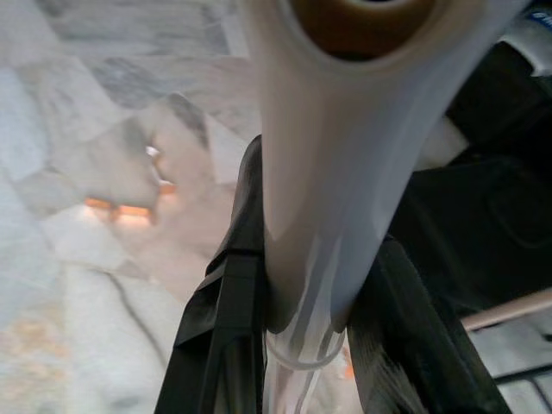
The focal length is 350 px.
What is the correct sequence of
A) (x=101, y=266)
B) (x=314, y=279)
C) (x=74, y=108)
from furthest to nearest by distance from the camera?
(x=74, y=108)
(x=101, y=266)
(x=314, y=279)

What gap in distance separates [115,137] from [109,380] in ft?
1.866

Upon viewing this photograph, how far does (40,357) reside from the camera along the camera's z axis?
0.641m

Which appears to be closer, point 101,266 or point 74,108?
point 101,266

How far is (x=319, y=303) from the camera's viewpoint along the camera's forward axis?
7.1 cm

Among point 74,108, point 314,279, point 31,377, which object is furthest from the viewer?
point 74,108

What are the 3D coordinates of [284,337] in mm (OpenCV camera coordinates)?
(1, 33, 88)

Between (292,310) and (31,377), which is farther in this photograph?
(31,377)

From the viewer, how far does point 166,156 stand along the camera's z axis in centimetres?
91.1

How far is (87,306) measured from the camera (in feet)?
2.305

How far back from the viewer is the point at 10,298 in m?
0.673

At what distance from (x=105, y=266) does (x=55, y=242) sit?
119mm

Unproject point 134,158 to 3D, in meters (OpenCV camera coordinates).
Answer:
(-0.370, -0.123, 0.885)

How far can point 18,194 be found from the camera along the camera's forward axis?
78.2 centimetres

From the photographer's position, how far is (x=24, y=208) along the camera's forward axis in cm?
77.1

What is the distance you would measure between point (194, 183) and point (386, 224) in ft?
2.863

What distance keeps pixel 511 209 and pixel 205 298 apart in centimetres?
102.7

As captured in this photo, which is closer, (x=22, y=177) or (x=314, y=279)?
(x=314, y=279)

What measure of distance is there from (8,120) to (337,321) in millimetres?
1046

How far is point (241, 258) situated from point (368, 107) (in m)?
0.038

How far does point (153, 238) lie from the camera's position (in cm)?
80.8

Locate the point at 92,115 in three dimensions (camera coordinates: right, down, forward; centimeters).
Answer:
(-49.1, -23.9, 90.8)

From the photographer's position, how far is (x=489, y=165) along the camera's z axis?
37.67 inches
